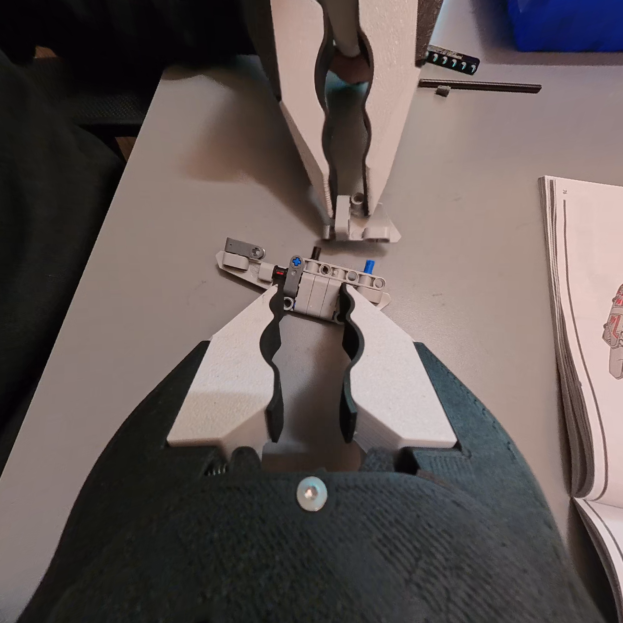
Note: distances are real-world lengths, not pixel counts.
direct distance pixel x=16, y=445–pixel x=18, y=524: 3.7 cm
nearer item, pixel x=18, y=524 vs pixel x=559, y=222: pixel x=18, y=524
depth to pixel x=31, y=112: 17.8 cm
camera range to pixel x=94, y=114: 25.3 cm
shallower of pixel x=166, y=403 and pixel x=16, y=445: pixel x=166, y=403
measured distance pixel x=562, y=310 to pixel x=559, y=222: 6.2 cm
